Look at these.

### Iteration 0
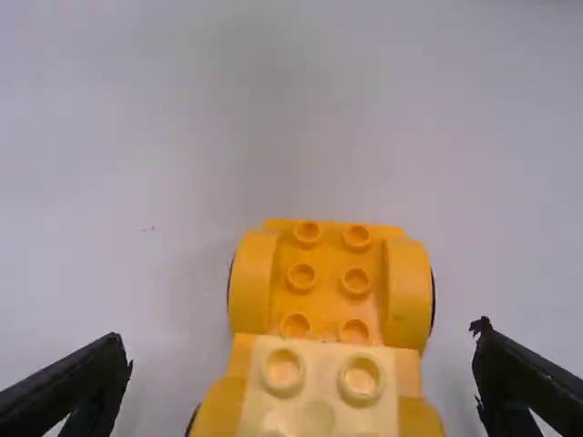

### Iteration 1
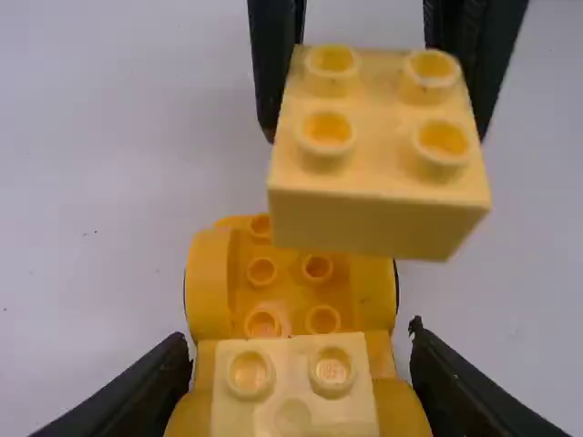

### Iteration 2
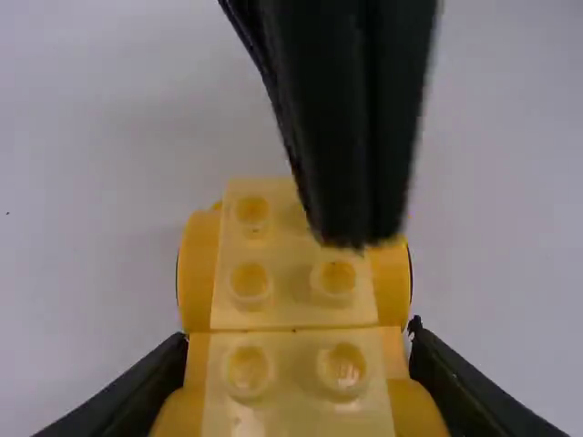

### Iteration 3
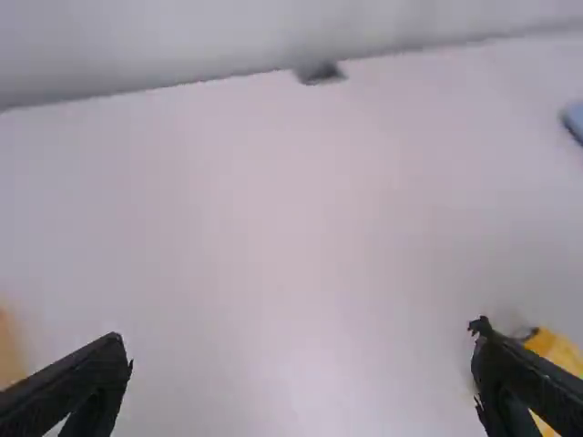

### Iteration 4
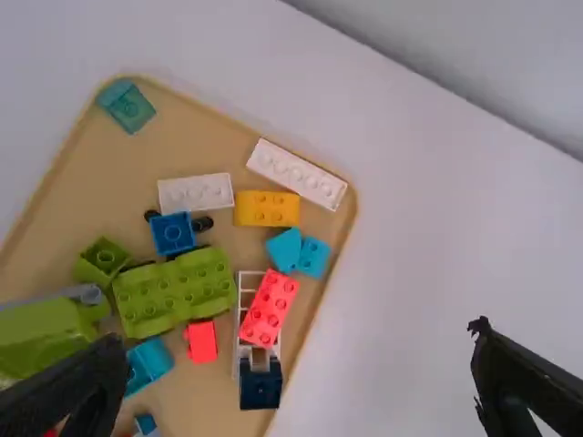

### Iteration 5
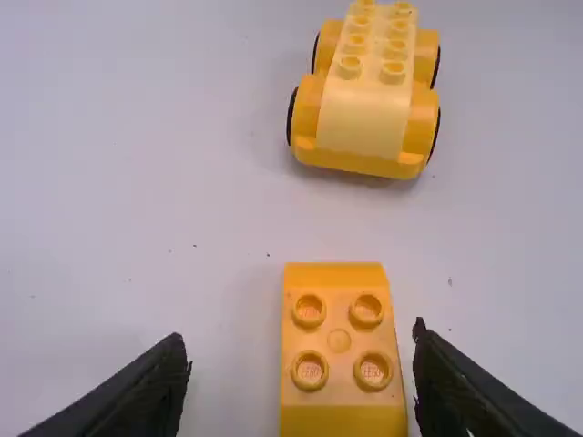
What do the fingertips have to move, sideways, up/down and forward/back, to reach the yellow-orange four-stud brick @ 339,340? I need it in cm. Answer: I can touch the yellow-orange four-stud brick @ 339,340 with my fingertips by moving 1 cm to the right, 0 cm up and 0 cm back.
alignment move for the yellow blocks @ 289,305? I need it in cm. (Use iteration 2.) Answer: Aligning the claw with the yellow blocks @ 289,305 in the gripper's frame takes 0 cm to the left and 3 cm up.
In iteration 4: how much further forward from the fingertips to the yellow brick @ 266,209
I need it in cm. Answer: The forward offset of the yellow brick @ 266,209 from the gripper's fingertips along the tool axis is 23 cm.
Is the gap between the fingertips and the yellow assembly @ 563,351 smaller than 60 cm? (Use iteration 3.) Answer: Yes.
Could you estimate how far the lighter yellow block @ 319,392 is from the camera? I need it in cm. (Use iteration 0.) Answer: Along the camera's viewing axis, the lighter yellow block @ 319,392 is 7 cm out.
